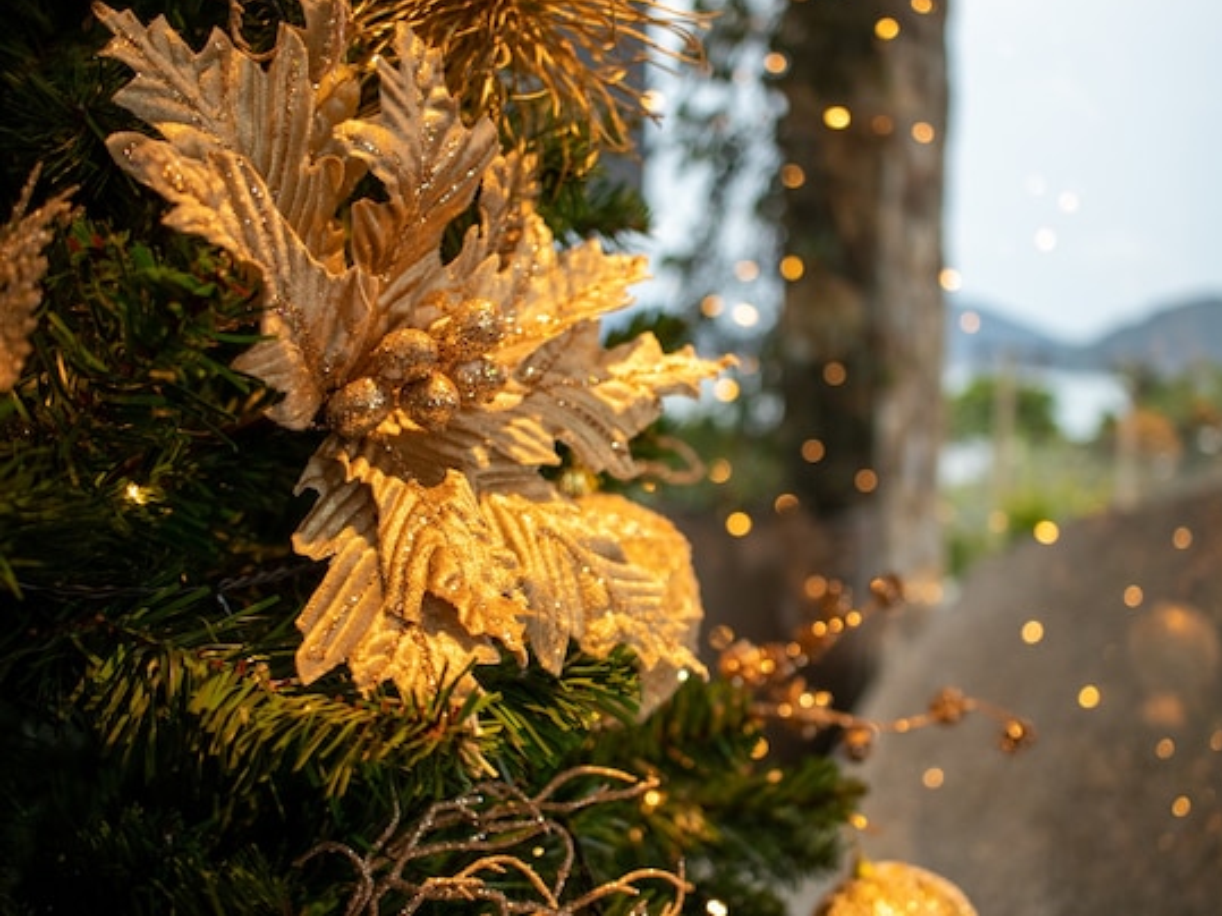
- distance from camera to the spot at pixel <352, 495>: 562mm
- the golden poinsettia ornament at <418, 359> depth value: 554mm
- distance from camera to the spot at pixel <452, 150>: 567mm
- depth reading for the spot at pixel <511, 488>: 596mm
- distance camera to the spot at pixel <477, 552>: 560mm
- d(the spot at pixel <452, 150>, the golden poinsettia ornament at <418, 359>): 64mm
